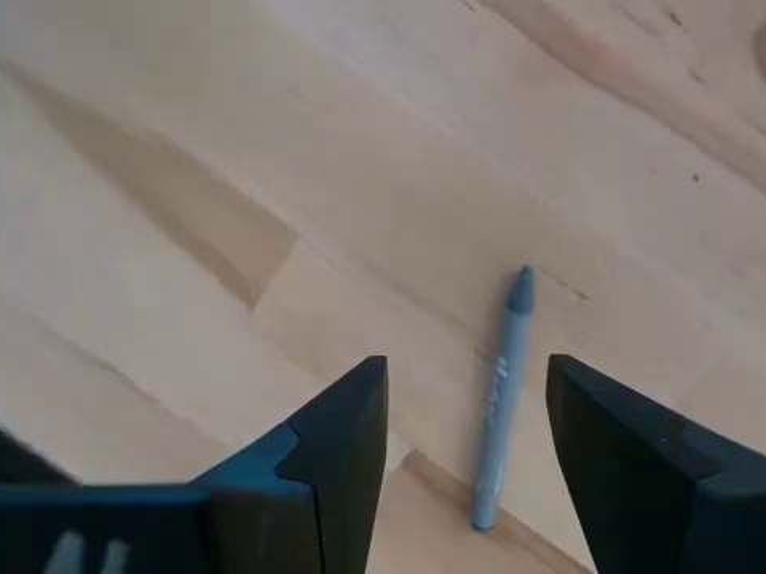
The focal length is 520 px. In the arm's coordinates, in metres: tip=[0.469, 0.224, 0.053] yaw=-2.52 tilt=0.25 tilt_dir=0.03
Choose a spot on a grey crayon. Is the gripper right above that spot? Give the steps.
Grey crayon: pixel (508, 373)
Spot straight below the gripper: (495, 311)
Gap right in the image ≈ 0.004 m
Gap up in the image ≈ -0.020 m
Image right, in the arm's axes = (cos(yaw), sin(yaw)) = (cos(-2.52), sin(-2.52)) = (-0.813, -0.582)
Image up, in the arm's axes = (-sin(yaw), cos(yaw)) = (0.582, -0.813)
Move = gap right · image right + gap up · image up = 0.004 · (-0.813, -0.582) + (-0.020) · (0.582, -0.813) = (-0.015, 0.014) m
New position = tip + move = (0.469, 0.224) + (-0.015, 0.014) = (0.454, 0.238) m
Length of the move = √((-0.015)² + 0.014²) = 0.021 m
Lined up (within 0.02 m)? 0.021 ≥ 0.02, so no
